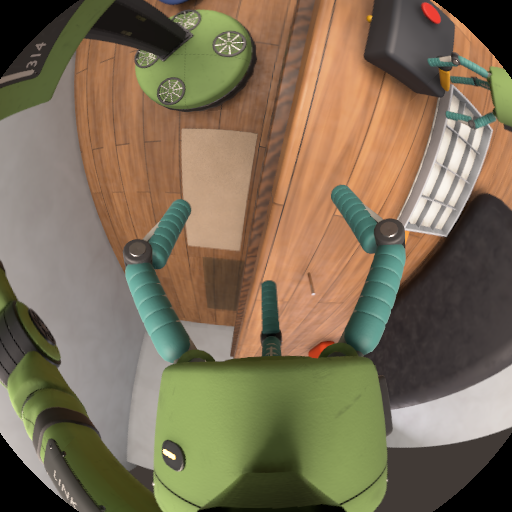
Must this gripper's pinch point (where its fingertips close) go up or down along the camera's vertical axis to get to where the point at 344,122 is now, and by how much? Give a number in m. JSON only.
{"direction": "up", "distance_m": 0.241}

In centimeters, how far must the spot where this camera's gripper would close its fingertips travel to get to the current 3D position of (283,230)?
34.6

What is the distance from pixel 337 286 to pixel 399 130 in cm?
55.4

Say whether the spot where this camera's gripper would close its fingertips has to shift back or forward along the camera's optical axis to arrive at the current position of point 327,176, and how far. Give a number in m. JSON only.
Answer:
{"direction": "forward", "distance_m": 0.228}

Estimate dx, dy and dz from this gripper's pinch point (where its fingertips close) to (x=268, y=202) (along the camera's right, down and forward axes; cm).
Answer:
(2.8, -12.7, 35.6)

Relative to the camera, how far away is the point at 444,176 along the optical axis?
27.8 centimetres

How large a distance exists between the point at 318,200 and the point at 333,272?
0.945ft

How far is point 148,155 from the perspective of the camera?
940 millimetres

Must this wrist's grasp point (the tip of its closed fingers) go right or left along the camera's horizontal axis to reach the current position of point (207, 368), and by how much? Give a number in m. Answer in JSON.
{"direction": "left", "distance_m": 0.016}

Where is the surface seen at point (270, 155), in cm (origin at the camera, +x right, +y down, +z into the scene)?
(3.4, -23.3, 39.1)

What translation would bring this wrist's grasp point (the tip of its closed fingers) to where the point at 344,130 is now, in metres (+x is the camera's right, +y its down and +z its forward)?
(0.167, -0.229, 0.151)

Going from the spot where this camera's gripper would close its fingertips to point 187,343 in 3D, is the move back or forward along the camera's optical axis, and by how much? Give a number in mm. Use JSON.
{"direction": "back", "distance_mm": 71}

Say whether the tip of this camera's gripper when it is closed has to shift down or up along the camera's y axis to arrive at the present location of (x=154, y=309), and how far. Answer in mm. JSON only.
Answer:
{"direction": "down", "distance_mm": 35}

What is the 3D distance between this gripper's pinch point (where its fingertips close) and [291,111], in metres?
0.32

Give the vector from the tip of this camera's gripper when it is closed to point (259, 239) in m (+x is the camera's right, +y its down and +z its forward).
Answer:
(0.005, -0.036, 0.450)

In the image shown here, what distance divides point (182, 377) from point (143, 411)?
2.91 m

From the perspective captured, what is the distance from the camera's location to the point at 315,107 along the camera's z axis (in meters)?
0.25

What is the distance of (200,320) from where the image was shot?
259.6 cm

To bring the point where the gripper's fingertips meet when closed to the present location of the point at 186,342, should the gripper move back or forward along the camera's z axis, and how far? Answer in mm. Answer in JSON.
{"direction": "back", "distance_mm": 71}

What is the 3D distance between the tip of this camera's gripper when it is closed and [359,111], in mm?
346
